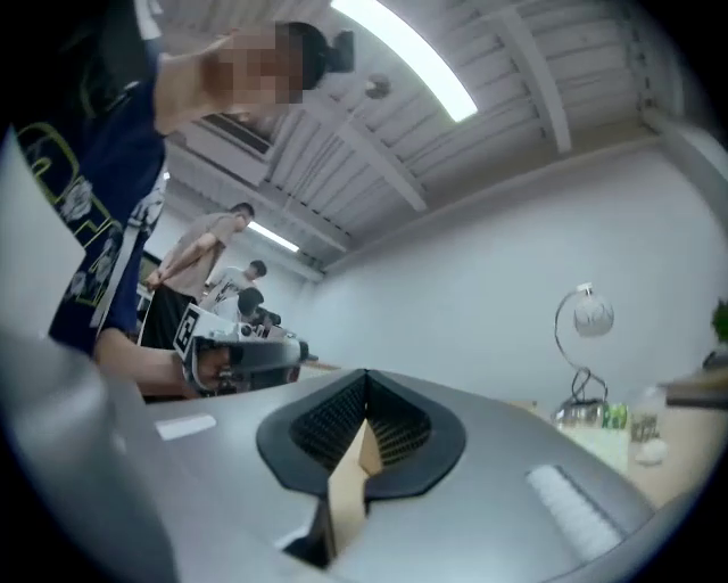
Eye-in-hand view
depth check: the spot at pixel (377,136) beyond the spot at pixel (514,189)? -> Yes
Please identify which of the spot at pixel (258,193) and the spot at pixel (356,142) is nearest the camera. -> The spot at pixel (356,142)
Which one is farther, camera-wise: the spot at pixel (316,272) or the spot at pixel (489,356)? -> The spot at pixel (316,272)
What's the distance from my viewpoint to the spot at pixel (314,256)? -> 370 centimetres
What's the distance between the spot at pixel (514,189) and the spot at pixel (258,193)? -> 321 centimetres
Q: distance between the spot at pixel (356,142) and the spot at pixel (489,356)? -> 205 centimetres
